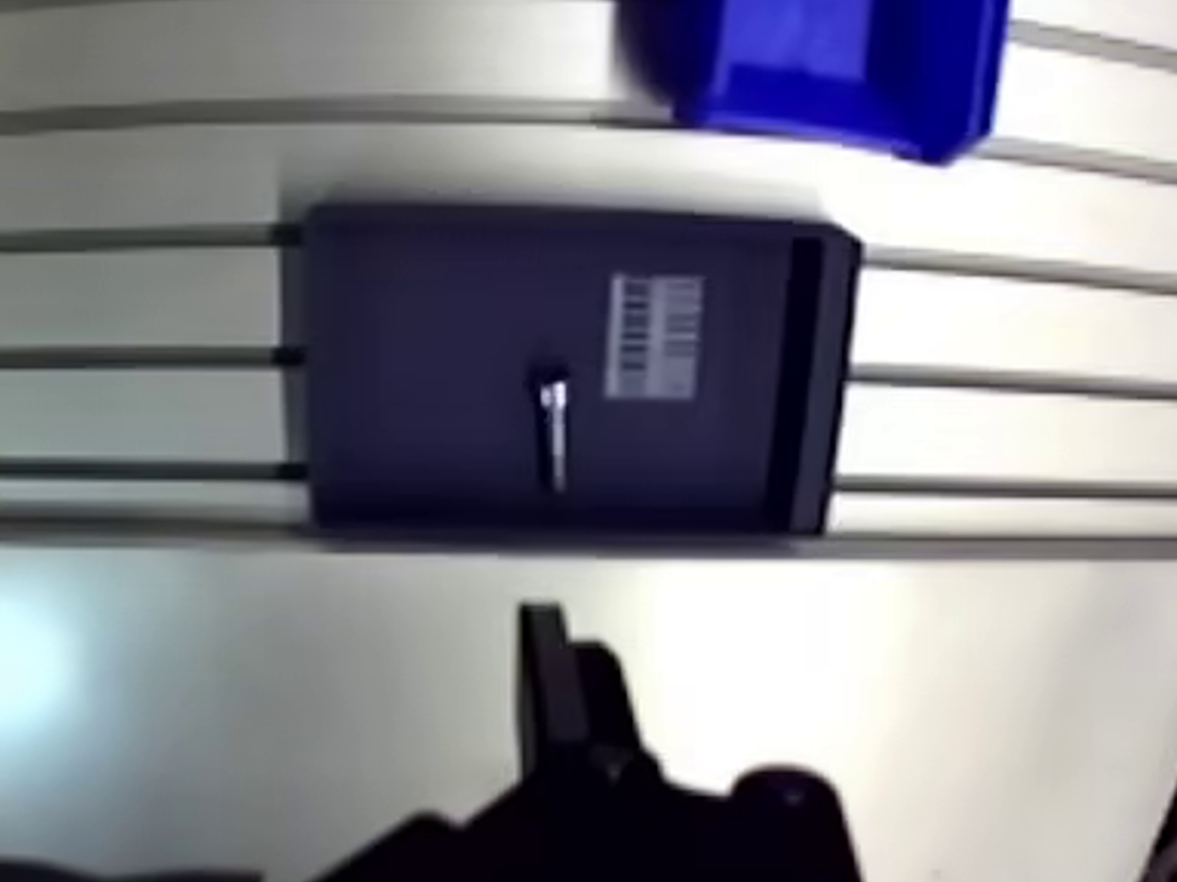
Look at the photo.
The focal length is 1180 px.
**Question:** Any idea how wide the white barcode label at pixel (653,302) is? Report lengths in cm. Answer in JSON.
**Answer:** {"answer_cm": 3.6}

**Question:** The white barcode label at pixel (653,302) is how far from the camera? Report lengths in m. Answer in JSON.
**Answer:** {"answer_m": 0.452}

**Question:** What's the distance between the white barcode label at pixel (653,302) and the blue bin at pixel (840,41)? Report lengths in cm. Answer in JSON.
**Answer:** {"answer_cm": 12.9}

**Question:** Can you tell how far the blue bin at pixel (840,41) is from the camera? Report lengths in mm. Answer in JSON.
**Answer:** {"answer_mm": 413}

